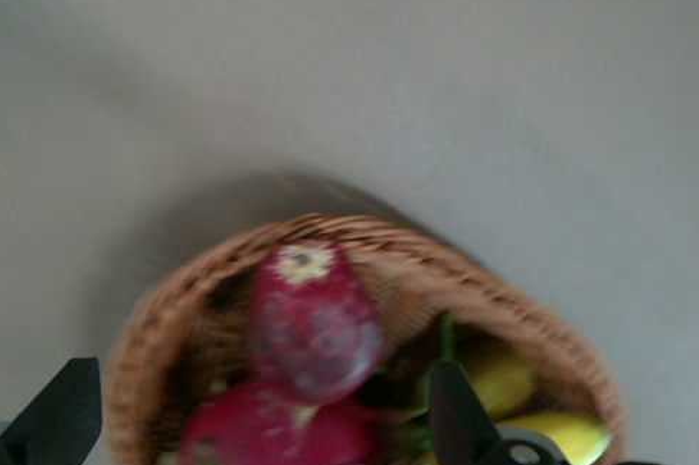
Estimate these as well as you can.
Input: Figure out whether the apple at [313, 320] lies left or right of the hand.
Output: right
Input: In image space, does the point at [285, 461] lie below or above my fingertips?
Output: below
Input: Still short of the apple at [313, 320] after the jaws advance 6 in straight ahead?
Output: no
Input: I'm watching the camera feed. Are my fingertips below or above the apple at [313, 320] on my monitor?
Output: below
